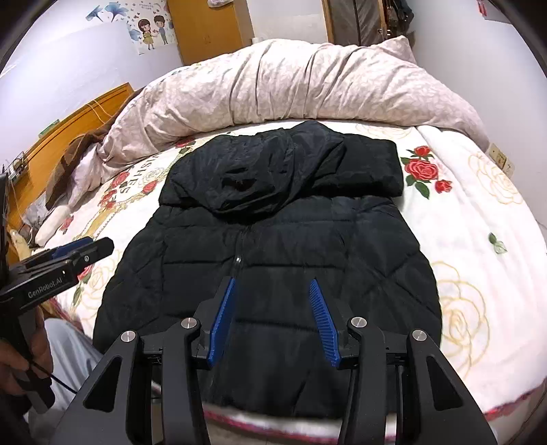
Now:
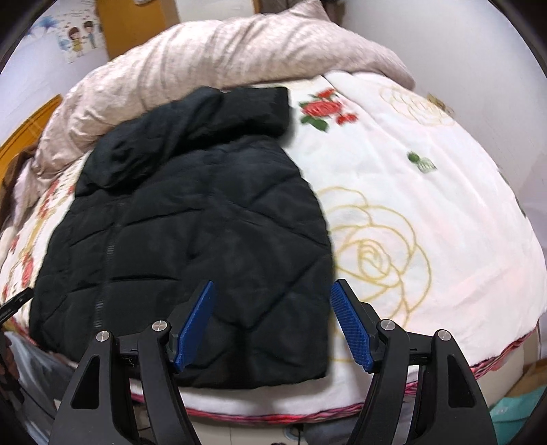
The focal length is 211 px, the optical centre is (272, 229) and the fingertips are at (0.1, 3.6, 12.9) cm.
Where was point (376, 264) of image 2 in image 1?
[459, 329]
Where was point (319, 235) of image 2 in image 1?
[436, 308]
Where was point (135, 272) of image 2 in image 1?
[272, 319]
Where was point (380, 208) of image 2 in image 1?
[467, 284]
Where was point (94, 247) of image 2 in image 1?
[207, 278]
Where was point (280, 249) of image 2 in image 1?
[409, 317]
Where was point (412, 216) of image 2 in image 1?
[485, 292]
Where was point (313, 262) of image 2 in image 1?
[429, 329]
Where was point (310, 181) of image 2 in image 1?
[426, 255]
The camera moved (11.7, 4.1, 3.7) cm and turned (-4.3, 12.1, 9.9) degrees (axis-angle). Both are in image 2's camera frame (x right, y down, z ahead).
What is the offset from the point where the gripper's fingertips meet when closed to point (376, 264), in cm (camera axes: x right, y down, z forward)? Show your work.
Same point in image 1: (459, 329)
Lens distortion: too large to triangulate
Estimated depth ≈ 18.6 cm
Right of the camera ≈ 10.1 cm
Down from the camera ≈ 3.4 cm
Offset = (right, down, depth) − fingertips = (10.1, 3.4, 18.6) − (0.1, 3.6, 12.9) = (10.0, -0.2, 5.7) cm
Between the fingers? no
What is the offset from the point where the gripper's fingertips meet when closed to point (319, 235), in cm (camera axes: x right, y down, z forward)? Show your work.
Same point in image 1: (436, 308)
Lens distortion: too large to triangulate
Estimated depth ≈ 17.4 cm
Right of the camera = (x − centre x) × depth ÷ focal length = (319 − 272) × 17.4 ÷ 211 = 3.9 cm
Down from the camera = (y − centre y) × depth ÷ focal length = (235 − 229) × 17.4 ÷ 211 = 0.5 cm
Offset = (right, down, depth) − fingertips = (3.9, 0.5, 17.4) − (0.1, 3.6, 12.9) = (3.8, -3.1, 4.5) cm
Between the fingers? no
